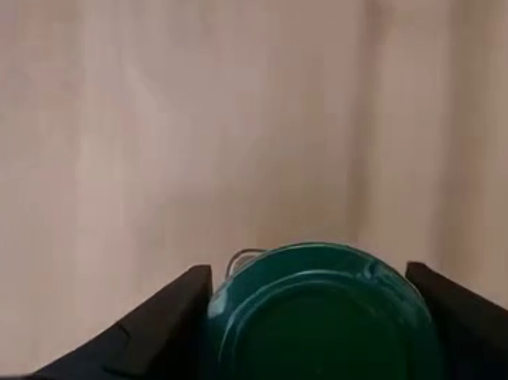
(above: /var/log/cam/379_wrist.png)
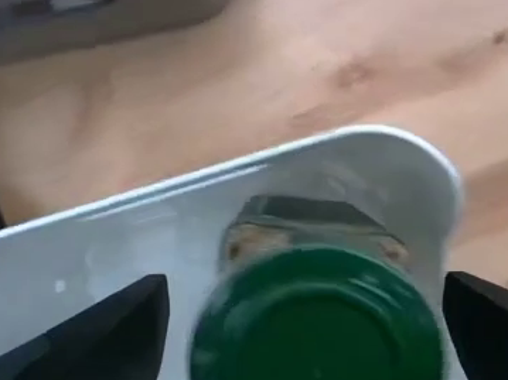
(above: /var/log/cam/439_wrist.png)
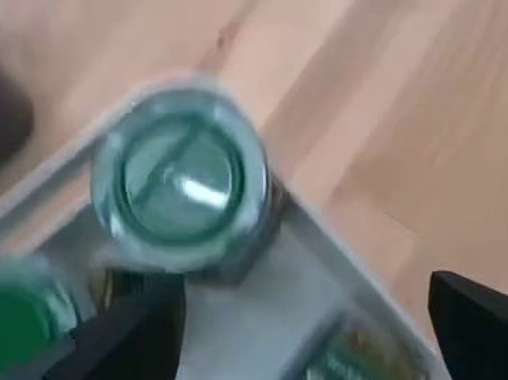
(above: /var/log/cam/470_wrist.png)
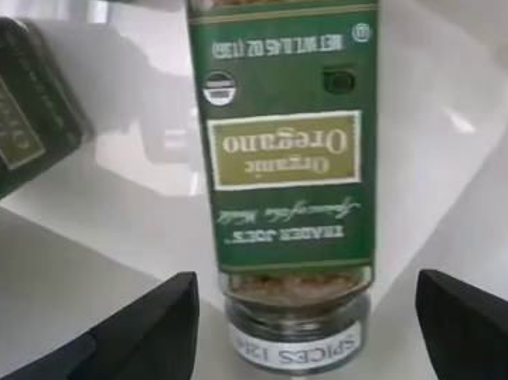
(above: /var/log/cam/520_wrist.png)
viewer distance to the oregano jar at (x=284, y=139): 108 millimetres
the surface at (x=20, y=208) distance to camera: 170 millimetres
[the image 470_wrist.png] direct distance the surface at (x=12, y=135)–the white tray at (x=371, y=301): 190 millimetres
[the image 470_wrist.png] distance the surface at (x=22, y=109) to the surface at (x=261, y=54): 122 millimetres
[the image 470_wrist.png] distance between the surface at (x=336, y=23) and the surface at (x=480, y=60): 77 millimetres
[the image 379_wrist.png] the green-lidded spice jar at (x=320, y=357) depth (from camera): 79 millimetres
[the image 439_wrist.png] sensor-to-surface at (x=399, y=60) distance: 181 millimetres
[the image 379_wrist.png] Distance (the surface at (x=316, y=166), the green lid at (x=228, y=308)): 162 millimetres
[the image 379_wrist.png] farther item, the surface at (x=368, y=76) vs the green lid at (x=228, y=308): the surface at (x=368, y=76)
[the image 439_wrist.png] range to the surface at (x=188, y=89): 187 millimetres
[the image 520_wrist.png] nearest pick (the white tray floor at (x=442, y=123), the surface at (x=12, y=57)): the surface at (x=12, y=57)
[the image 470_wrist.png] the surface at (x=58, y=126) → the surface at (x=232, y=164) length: 161 millimetres
